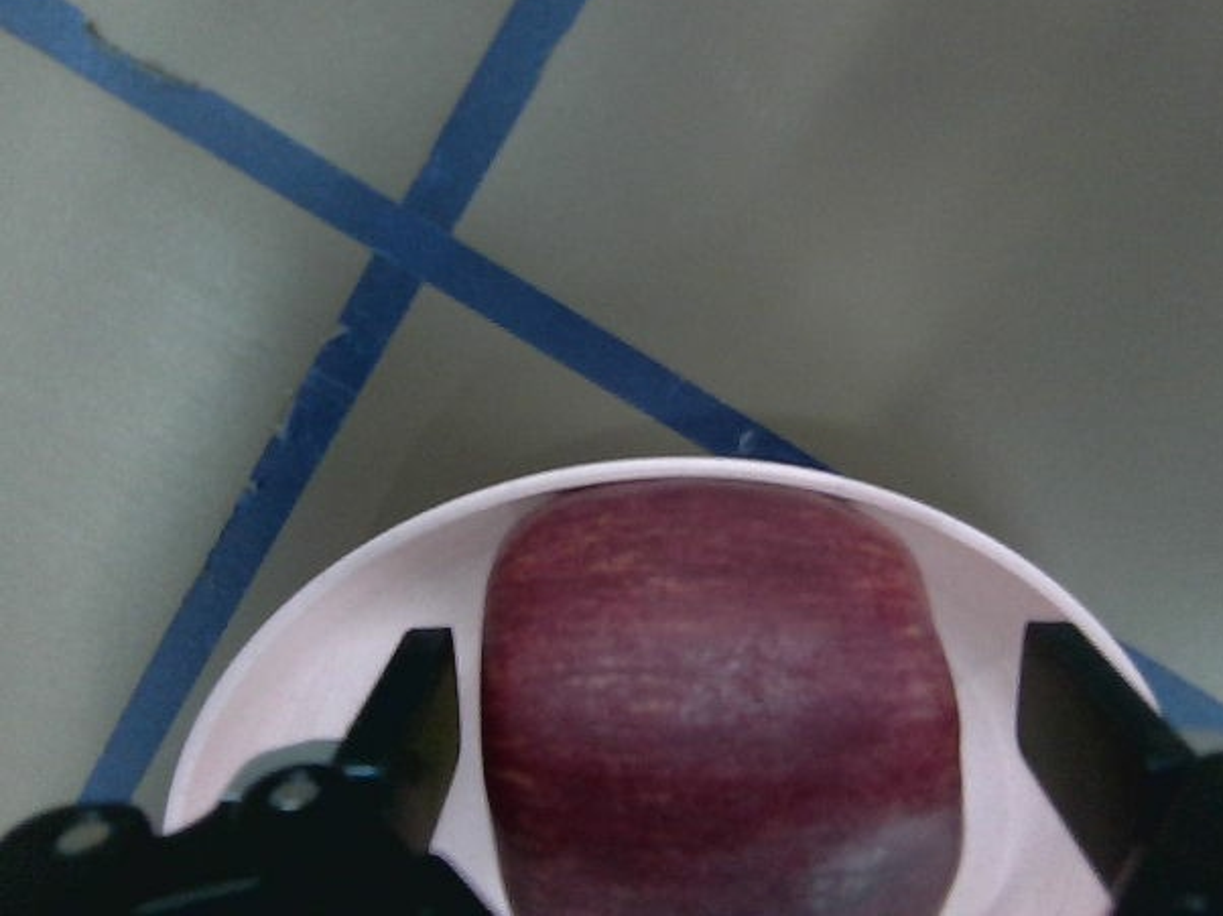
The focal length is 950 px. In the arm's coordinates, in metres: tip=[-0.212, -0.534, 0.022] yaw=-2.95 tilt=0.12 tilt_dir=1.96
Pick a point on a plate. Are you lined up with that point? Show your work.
Plate: pixel (307, 655)
Going straight down, the gripper lands at: (734, 655)
Error right in the image ≈ -0.075 m
Error up in the image ≈ -0.006 m
Image right, in the arm's axes = (cos(yaw), sin(yaw)) = (cos(-2.95), sin(-2.95)) = (-0.982, -0.190)
Image up, in the arm's axes = (-sin(yaw), cos(yaw)) = (0.190, -0.982)
Move = error right · image right + error up · image up = -0.075 · (-0.982, -0.190) + (-0.006) · (0.190, -0.982) = (0.073, 0.020) m
Goal = tip + move = (-0.212, -0.534) + (0.073, 0.020) = (-0.139, -0.514) m
Distance to move = √(0.073² + 0.020²) = 0.076 m
Lined up (within 0.02 m)? 0.076 ≥ 0.02, so no
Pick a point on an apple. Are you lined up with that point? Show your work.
Apple: pixel (722, 705)
Going straight down, the gripper lands at: (734, 655)
Error right in the image ≈ -0.004 m
Error up in the image ≈ 0.016 m (measured parallel to the ground, though from here the point appears below the landing spot)
Image right, in the arm's axes = (cos(yaw), sin(yaw)) = (cos(-2.95), sin(-2.95)) = (-0.982, -0.190)
Image up, in the arm's axes = (-sin(yaw), cos(yaw)) = (0.190, -0.982)
Move = error right · image right + error up · image up = -0.004 · (-0.982, -0.190) + 0.016 · (0.190, -0.982) = (0.007, -0.015) m
Goal = tip + move = (-0.212, -0.534) + (0.007, -0.015) = (-0.205, -0.549) m
Distance to move = √(0.007² + (-0.015)²) = 0.017 m
Lined up (within 0.02 m)? 0.017 < 0.02, so yes
